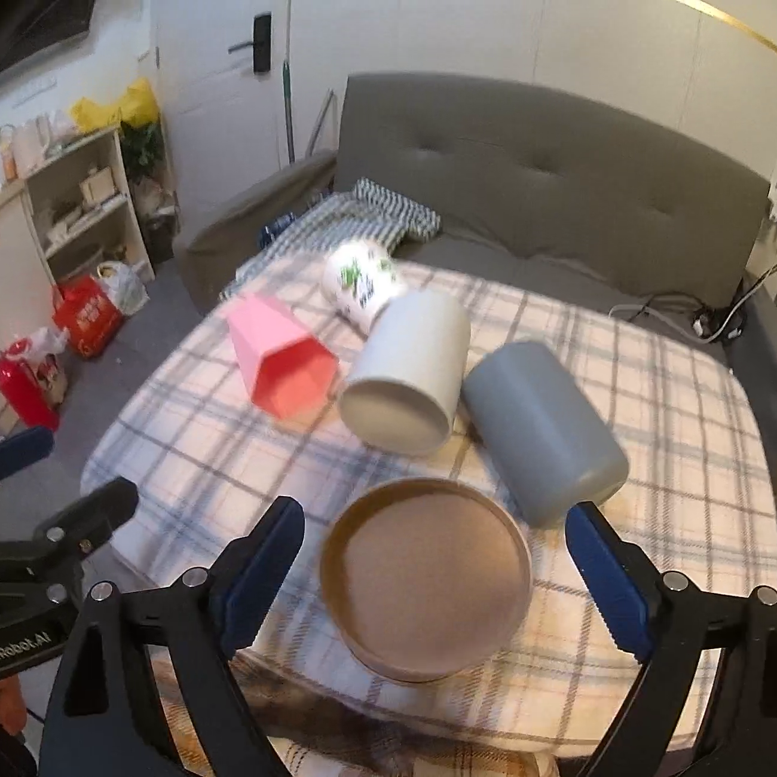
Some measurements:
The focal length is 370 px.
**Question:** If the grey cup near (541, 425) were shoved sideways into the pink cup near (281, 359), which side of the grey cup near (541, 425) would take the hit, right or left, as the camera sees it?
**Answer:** left

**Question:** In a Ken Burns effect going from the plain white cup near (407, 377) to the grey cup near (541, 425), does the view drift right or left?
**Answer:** right

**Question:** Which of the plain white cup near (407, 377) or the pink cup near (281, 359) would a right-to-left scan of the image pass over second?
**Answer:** the pink cup

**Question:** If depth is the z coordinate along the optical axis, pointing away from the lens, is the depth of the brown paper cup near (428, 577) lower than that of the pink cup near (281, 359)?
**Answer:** yes

